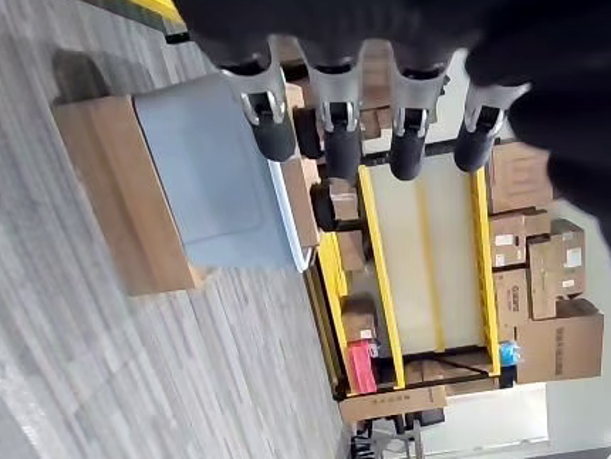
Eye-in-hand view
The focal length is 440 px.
Question: In this picture, how far from the camera is pixel (127, 368)? Reply in plain English.
Answer: Roughly 1148mm from the viewpoint.

Question: In this picture, how far from the camera is pixel (57, 358)? Reply in plain English.
Answer: Roughly 953mm from the viewpoint.

Question: In this picture, how far from the camera is pixel (461, 10)? Reply in plain English.
Answer: Roughly 62mm from the viewpoint.

